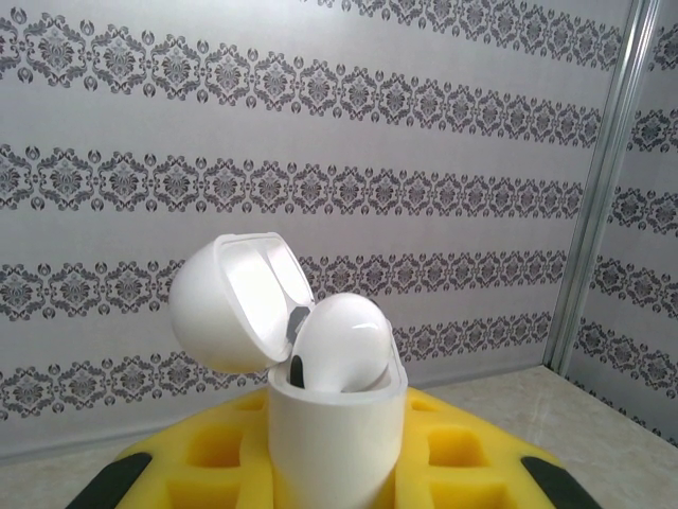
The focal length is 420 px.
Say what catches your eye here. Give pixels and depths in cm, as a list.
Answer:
- white charging case (333,435): 5.5 cm

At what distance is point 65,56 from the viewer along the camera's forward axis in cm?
44.3

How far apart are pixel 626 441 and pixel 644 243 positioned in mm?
339

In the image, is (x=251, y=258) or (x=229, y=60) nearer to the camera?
(x=251, y=258)

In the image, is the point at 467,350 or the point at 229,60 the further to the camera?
the point at 467,350

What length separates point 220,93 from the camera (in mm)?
512

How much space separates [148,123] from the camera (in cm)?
49.1

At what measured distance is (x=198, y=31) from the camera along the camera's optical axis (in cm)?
48.4

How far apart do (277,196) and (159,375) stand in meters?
0.30

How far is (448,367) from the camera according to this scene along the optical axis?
79.6 cm

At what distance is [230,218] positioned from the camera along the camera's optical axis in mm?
560

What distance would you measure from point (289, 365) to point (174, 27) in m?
0.53

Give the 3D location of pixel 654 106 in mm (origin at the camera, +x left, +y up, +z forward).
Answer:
(-557, 261, 712)

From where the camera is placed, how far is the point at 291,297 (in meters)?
0.09

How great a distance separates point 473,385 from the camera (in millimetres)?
758

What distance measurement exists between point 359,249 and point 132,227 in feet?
1.05

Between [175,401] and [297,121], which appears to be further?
[175,401]

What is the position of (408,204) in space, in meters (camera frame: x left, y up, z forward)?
(-0.121, 0.085, 0.661)
